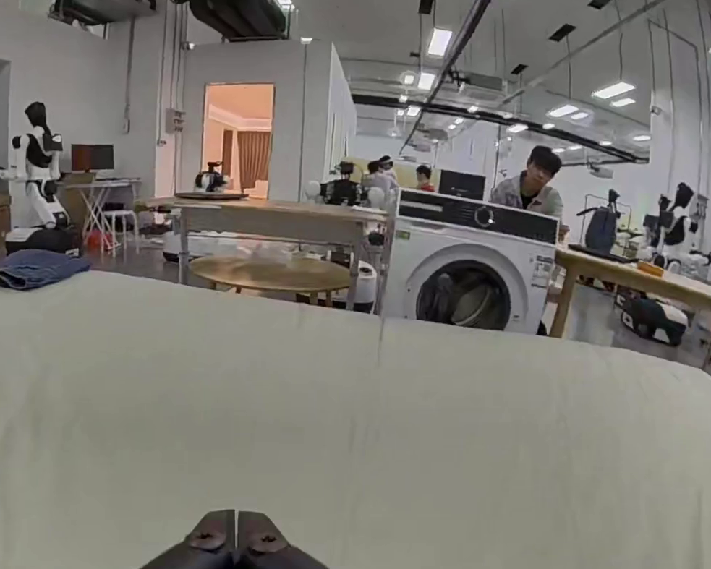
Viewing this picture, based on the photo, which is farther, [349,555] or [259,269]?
[259,269]

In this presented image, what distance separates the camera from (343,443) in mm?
427

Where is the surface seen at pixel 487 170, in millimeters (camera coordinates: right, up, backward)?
(2702, 2254, -7938)

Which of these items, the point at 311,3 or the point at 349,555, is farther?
the point at 311,3

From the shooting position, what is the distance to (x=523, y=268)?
4.576ft

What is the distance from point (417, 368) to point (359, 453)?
10.35 inches

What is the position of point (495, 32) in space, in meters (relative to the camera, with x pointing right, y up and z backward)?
(3.308, 5.296, -7.661)

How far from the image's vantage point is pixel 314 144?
605.9 centimetres

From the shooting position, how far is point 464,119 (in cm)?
773.3

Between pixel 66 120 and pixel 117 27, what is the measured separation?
1.88 metres

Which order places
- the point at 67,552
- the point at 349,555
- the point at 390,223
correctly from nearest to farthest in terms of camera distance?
1. the point at 67,552
2. the point at 349,555
3. the point at 390,223

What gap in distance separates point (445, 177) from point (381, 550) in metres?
7.82

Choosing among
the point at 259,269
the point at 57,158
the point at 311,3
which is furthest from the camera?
the point at 311,3

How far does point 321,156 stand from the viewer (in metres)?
6.11

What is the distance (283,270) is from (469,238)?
0.86 metres

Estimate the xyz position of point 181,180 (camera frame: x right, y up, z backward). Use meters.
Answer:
(-2.655, 1.722, -6.008)

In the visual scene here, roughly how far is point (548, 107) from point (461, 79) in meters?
1.98

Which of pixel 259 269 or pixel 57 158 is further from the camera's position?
pixel 57 158

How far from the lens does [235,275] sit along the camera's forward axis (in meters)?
1.66

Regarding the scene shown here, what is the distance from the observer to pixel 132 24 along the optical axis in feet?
15.80

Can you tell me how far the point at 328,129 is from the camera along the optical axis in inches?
242.29

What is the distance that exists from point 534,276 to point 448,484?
45.95 inches

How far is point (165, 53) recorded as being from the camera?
511.1cm
